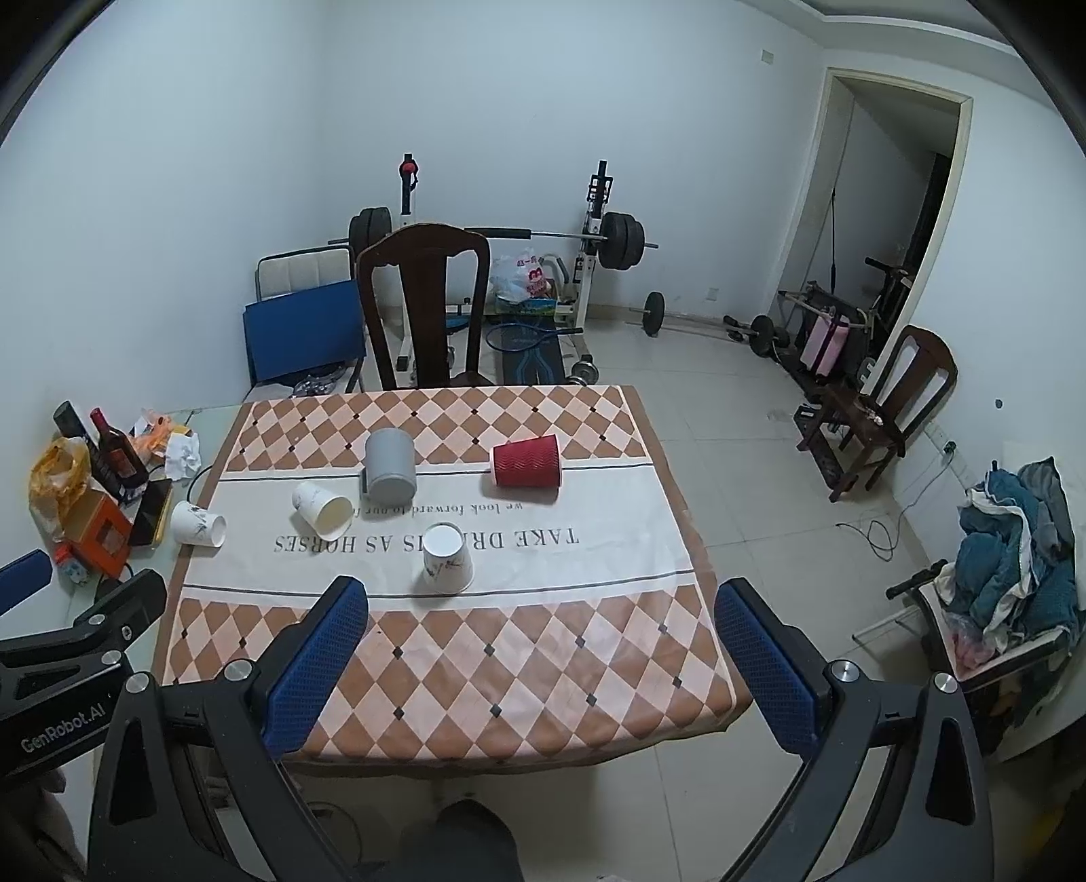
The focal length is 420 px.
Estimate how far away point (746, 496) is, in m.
1.69
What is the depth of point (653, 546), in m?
0.63
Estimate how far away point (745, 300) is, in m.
2.74
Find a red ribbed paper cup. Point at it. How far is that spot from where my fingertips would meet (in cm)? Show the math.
Where the fingertips would meet: pixel (543, 575), depth ≈ 12.9 cm
Red ribbed paper cup: pixel (518, 463), depth ≈ 64.4 cm
Ahead = object depth − fingertip depth = 64.4 − 12.9 = 51.5 cm
Right of the fingertips ≈ -3.5 cm
Down from the fingertips ≈ -3.1 cm
Distance = √(ahead² + right² + down²) = √(51.5² + (-3.5)² + (-3.1)²) = 51.7 cm
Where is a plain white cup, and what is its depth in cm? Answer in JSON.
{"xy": [330, 513], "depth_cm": 55.9}
